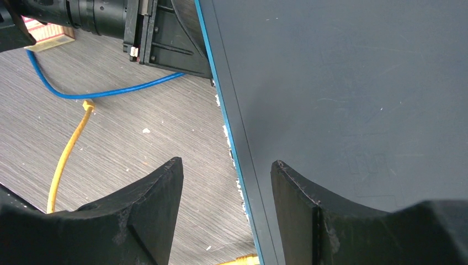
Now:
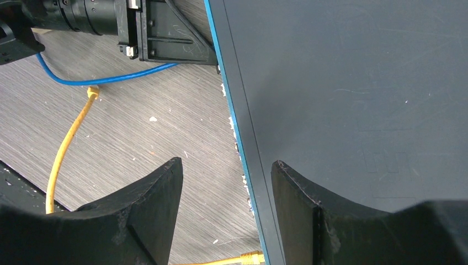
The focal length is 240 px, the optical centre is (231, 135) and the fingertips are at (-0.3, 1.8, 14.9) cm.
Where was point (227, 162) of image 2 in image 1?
[218, 170]
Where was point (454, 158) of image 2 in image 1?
[426, 158]
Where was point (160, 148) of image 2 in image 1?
[153, 158]
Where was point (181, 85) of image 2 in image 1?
[173, 98]
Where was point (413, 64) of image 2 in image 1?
[385, 76]
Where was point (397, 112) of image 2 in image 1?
[373, 118]
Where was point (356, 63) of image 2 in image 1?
[336, 76]
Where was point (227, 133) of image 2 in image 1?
[217, 142]
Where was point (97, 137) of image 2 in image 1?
[91, 149]
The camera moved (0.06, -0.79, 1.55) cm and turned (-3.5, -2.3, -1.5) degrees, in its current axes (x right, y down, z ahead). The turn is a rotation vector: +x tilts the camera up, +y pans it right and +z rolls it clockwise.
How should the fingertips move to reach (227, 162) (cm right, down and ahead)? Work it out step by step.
Same point in image 1: (218, 170)
Lens distortion: small
Without the rotation = (218, 170) rotated by (3.5, 2.3, 1.5) degrees = (227, 155)
Parallax in y = 155 − 162 = -7 px, too small to triangulate
Estimated depth ≈ 30.8 cm
Right of the camera = (x − centre x) × depth / focal length = (227 − 231) × 30.8 / 240 = -0.5 cm
Down from the camera = (y − centre y) × depth / focal length = (162 − 135) × 30.8 / 240 = 3.5 cm
From the fingertips = (right, down, depth) − fingertips = (-0.5, 3.5, 30.8) − (-0.3, 1.8, 14.9) = (-0.2, 1.7, 15.9) cm
Would closing now pinch that exact spot? no
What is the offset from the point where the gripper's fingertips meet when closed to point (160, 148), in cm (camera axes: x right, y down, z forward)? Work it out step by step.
Same point in image 1: (153, 158)
Lens distortion: small
Without the rotation = (153, 158) rotated by (3.5, 2.3, 1.5) degrees = (163, 141)
Parallax in y = 141 − 148 = -7 px, too small to triangulate
Estimated depth ≈ 32.2 cm
Right of the camera = (x − centre x) × depth / focal length = (160 − 231) × 32.2 / 240 = -9.5 cm
Down from the camera = (y − centre y) × depth / focal length = (148 − 135) × 32.2 / 240 = 1.7 cm
From the fingertips = (right, down, depth) − fingertips = (-9.5, 1.7, 32.2) − (-0.3, 1.8, 14.9) = (-9.2, -0.1, 17.3) cm
Would closing now pinch that exact spot? no
